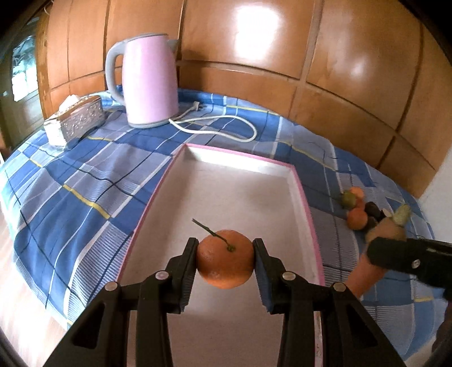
1. I'd like to know the width of the orange seen at (225, 269).
A. 1.1 cm
B. 1.9 cm
C. 3.4 cm
D. 0.6 cm
C
2. Which is at less depth: the orange seen at (225, 269) or the pink kettle seen at (149, 78)?
A. the pink kettle
B. the orange
B
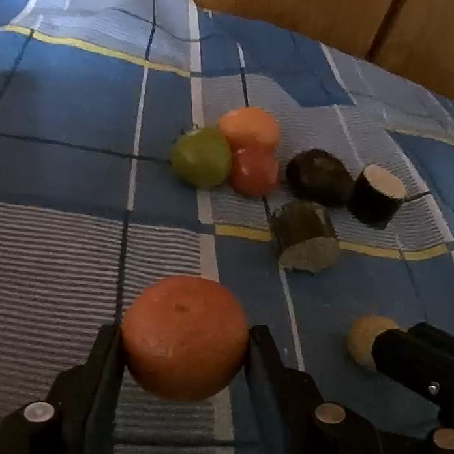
3. I'd like to know the width of the round orange fruit seen at (184, 330).
A. 15.8 cm
B. 7.4 cm
C. 3.5 cm
C
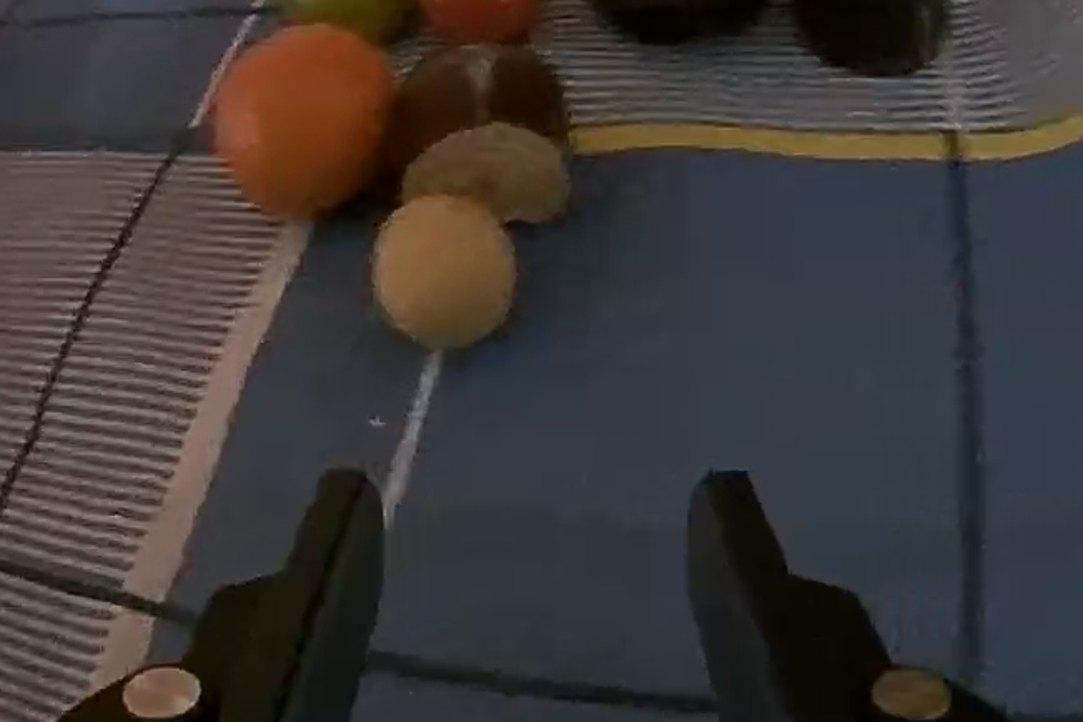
4. I'd like to know the width of the small tan round fruit seen at (448, 262).
A. 0.6 cm
B. 1.2 cm
C. 5.0 cm
D. 2.4 cm
D
